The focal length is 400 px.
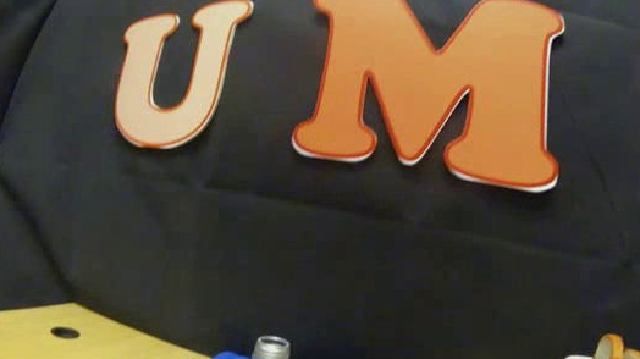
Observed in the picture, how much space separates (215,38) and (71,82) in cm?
34.0

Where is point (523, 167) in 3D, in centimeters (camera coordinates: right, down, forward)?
(24.3, -2.3, 42.0)

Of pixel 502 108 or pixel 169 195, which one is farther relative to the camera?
pixel 169 195

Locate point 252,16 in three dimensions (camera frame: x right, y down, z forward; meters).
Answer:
(-0.105, -0.306, 0.578)

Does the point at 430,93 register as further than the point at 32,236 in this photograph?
No

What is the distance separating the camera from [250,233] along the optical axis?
53.9 cm

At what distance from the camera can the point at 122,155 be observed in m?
0.623

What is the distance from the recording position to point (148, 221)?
1.948 feet

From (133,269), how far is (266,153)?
328mm

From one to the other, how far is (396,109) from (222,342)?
0.458 metres

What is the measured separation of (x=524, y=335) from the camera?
407mm

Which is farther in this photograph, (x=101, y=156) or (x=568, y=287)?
(x=101, y=156)

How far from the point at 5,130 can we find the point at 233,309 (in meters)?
0.693

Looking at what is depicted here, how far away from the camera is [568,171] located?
1.330ft

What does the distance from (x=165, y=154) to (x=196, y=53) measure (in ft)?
0.663

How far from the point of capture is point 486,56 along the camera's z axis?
44.5 centimetres

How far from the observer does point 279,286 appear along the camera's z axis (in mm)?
517

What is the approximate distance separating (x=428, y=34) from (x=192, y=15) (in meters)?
0.409

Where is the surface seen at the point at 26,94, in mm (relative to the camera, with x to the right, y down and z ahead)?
(-644, -245, 668)

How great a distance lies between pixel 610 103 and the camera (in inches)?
15.44

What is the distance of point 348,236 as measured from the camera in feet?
1.628
